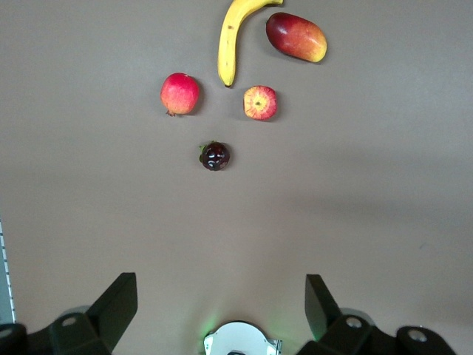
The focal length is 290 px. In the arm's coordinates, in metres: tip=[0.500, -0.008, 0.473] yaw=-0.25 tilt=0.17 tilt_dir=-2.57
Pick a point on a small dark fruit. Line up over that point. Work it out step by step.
Small dark fruit: pixel (214, 158)
Going straight down, the gripper lands at: (259, 163)
Offset right in the picture ≈ -0.089 m
Offset up in the picture ≈ 0.018 m
Picture right, in the arm's axes = (cos(yaw), sin(yaw)) = (cos(-0.25), sin(-0.25)) = (0.969, -0.247)
Picture up, in the arm's axes = (-sin(yaw), cos(yaw)) = (0.247, 0.969)
Move = offset right × picture right + offset up × picture up = -0.089 × (0.969, -0.247) + 0.018 × (0.247, 0.969) = (-0.082, 0.039) m
New position = tip + move = (0.500, -0.008) + (-0.082, 0.039) = (0.418, 0.031) m
Length of the move = √((-0.082)² + 0.039²) = 0.091 m
Lined up before the move (within 0.02 m)? 0.091 ≥ 0.02, so no
